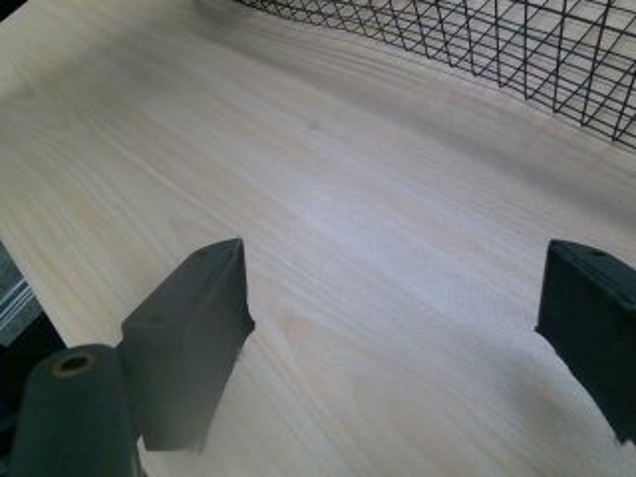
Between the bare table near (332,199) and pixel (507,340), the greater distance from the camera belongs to the bare table near (332,199).
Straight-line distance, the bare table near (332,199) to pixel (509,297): 8.2 cm.
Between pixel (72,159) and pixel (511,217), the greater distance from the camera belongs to pixel (72,159).
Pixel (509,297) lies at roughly 13.9 cm from the camera.
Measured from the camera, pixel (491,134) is 17.2 cm away.
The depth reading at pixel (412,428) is 13.1 cm.
